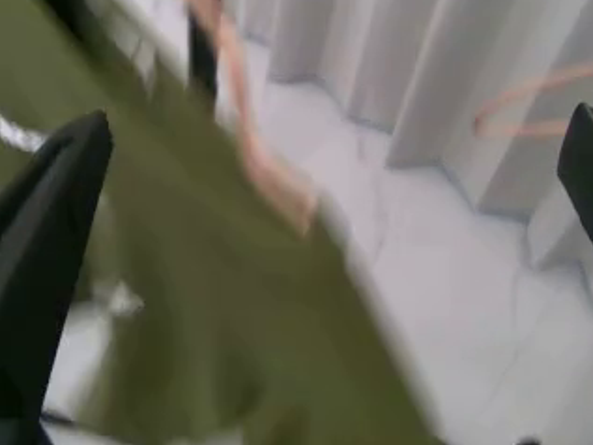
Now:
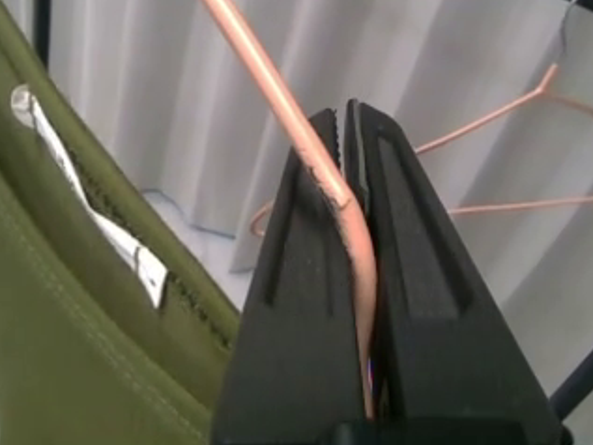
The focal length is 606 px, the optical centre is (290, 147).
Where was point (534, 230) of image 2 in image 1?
out of view
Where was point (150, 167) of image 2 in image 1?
[309, 55]
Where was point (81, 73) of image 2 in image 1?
out of view
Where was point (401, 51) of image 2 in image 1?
out of view
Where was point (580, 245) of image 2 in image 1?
out of view
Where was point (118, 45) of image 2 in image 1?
out of view
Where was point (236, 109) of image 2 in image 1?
out of view
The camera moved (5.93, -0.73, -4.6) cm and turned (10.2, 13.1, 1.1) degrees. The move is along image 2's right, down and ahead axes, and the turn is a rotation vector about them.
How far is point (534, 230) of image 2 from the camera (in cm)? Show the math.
Match in image 1: out of view, so can't triangulate
Depth ≈ 114.9 cm
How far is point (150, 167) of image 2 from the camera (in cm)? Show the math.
Match in image 1: (309, 55)
Lens distortion: small
Without the rotation = (309, 55) rotated by (-10.2, -13.1, -1.1) degrees = (168, 164)
Disparity in x = 168 - 150 = 18 px
Pixels from centre = 168 - 290 = -122 px
Depth = (focal length × move right - pixels from centre × move ahead) / disparity = (606 × 5.93 - (-122) × (-4.6)) / 18 = (3593.58 - 561.2) / 18 = 3032.38 / 18 = 168.5 cm
